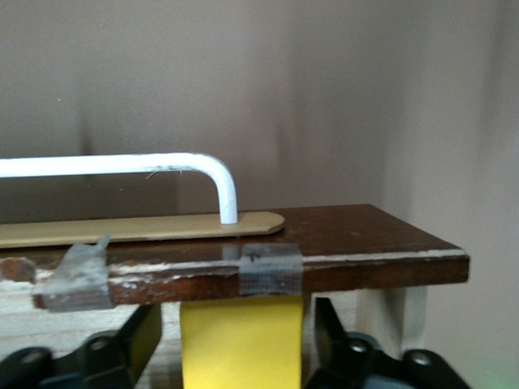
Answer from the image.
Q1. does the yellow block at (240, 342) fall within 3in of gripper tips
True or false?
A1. true

